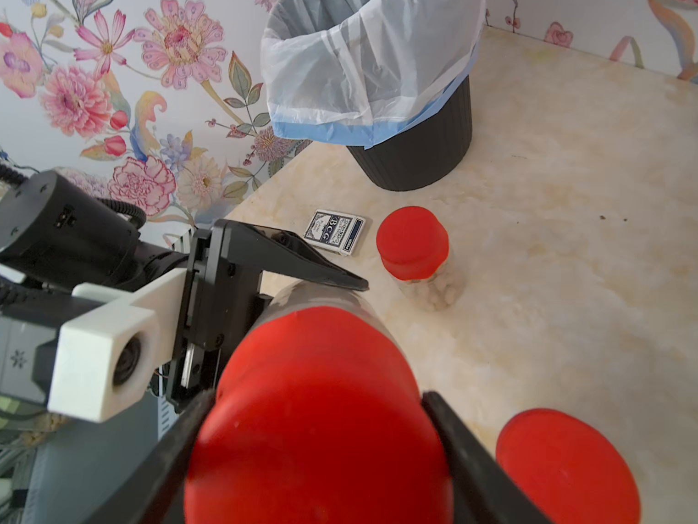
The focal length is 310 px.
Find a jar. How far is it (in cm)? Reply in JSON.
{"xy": [422, 265], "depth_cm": 30.2}
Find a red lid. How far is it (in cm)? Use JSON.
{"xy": [413, 236], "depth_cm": 31.0}
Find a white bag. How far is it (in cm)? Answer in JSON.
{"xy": [370, 41], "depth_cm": 29.2}
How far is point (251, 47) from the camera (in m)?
0.617
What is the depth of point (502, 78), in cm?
51.0
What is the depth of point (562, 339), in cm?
31.4
